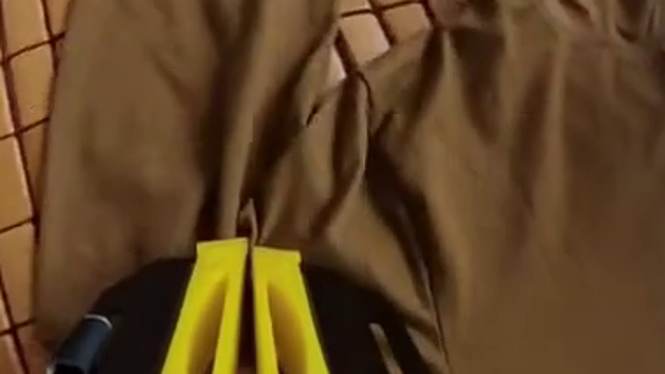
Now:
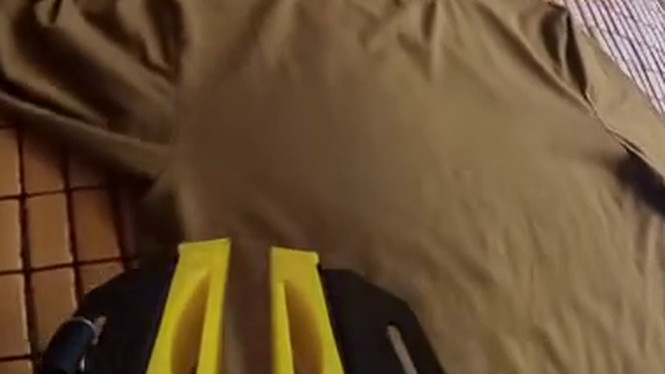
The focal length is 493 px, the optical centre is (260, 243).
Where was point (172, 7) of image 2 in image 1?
[405, 189]
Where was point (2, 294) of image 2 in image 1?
out of view
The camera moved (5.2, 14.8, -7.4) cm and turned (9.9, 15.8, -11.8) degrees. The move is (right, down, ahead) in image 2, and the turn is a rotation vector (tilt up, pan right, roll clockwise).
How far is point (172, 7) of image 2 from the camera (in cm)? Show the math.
In image 1: (405, 189)
Lens distortion: too large to triangulate
Depth ≈ 25.3 cm
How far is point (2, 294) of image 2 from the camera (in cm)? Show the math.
In image 1: out of view, so can't triangulate
Depth ≈ 19.5 cm
